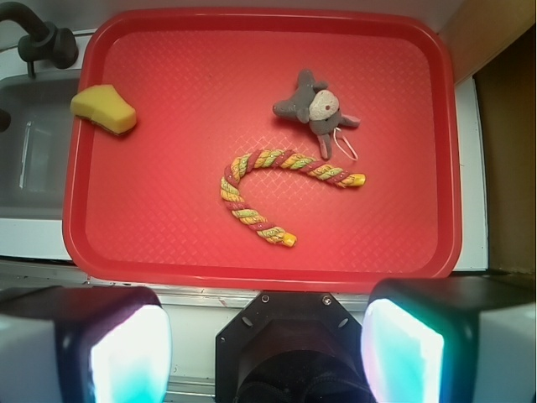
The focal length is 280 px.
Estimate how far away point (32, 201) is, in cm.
32.7
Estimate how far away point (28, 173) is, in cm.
33.0
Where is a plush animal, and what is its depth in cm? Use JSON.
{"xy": [315, 108], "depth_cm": 30.5}
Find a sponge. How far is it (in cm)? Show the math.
Location: (105, 110)
Opposite edges: (78, 93), (136, 121)
Size in pixels = sqrt((136 - 78)^2 + (121 - 93)^2) = 64 px
Physical size: about 7.6 cm
Distance = focal length * physical size / size in pixels = 280 * 7.6 / 64 = 33.2 cm
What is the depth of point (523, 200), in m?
0.267
